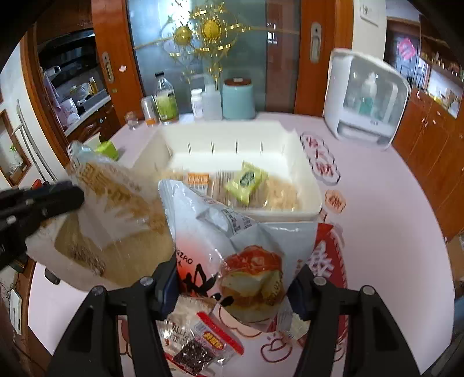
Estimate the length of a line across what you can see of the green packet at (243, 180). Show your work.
True size ≈ 4.0 cm
Edge pixels: (235, 174), (255, 188)
Size in the image = √((255 − 235)² + (188 − 174)²) = 24 px
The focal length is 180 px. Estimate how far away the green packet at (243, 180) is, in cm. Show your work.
Depth = focal length × true size ÷ size in the image = 180 × 4.0 ÷ 24 = 30.0 cm
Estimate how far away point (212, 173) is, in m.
0.359
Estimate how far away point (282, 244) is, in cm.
7.1
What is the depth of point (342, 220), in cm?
29.2
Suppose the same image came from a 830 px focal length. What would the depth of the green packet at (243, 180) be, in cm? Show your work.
Depth = focal length × true size ÷ size in the image = 830 × 4.0 ÷ 24 = 138.3 cm
